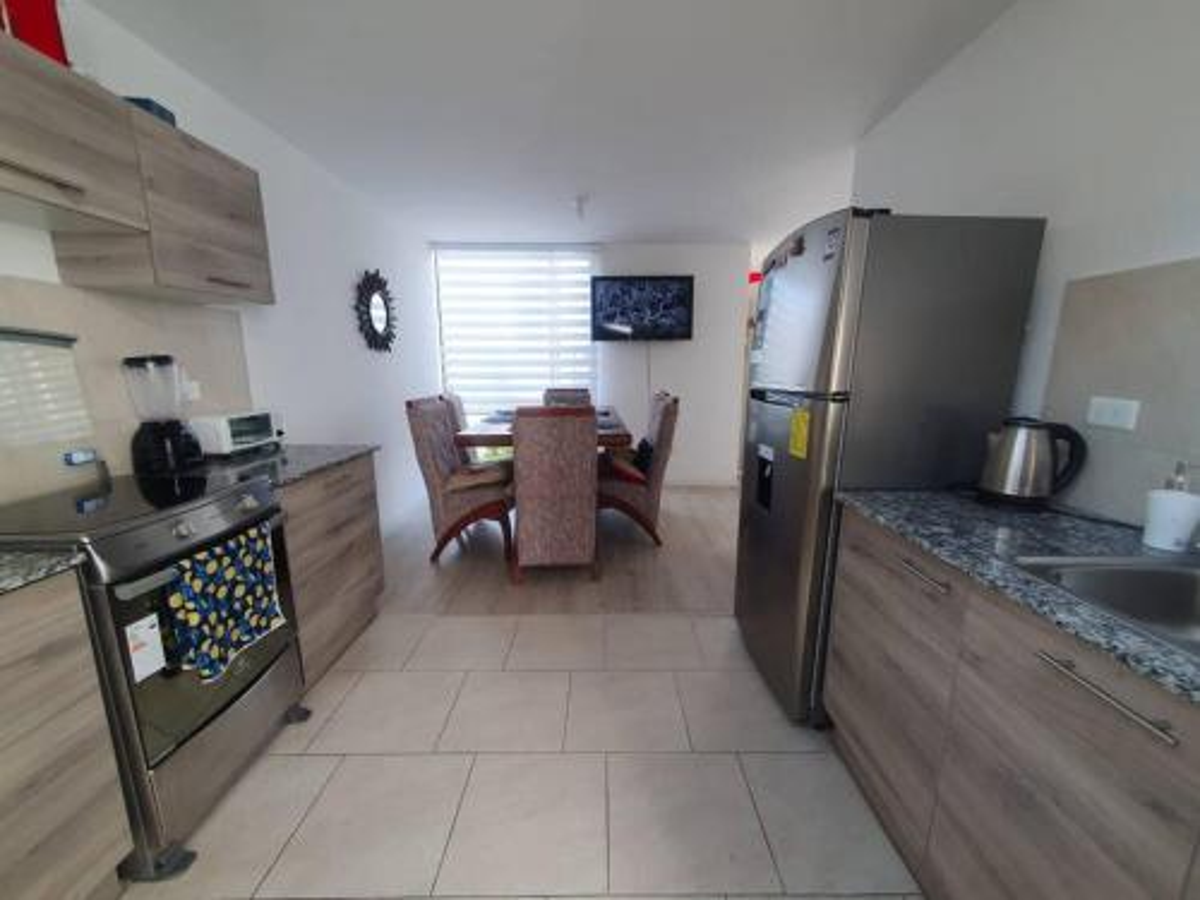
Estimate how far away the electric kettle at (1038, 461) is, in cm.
124.4
